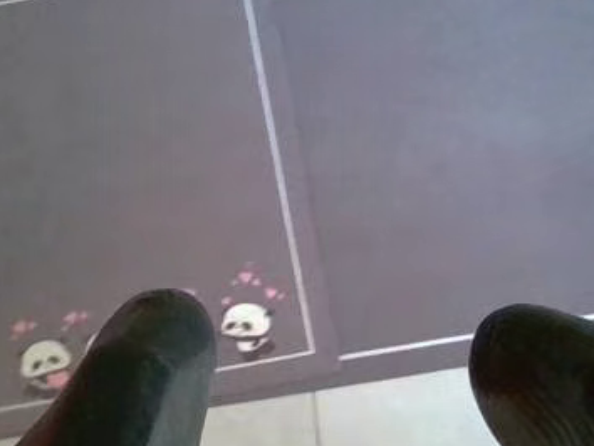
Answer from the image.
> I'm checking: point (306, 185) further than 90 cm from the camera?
no
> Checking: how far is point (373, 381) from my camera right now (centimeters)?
~65 cm
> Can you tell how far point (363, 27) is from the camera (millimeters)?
~723 mm
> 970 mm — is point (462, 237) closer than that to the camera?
yes
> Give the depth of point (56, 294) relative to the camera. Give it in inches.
~27 in
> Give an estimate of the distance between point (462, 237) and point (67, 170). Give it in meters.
~0.40 m
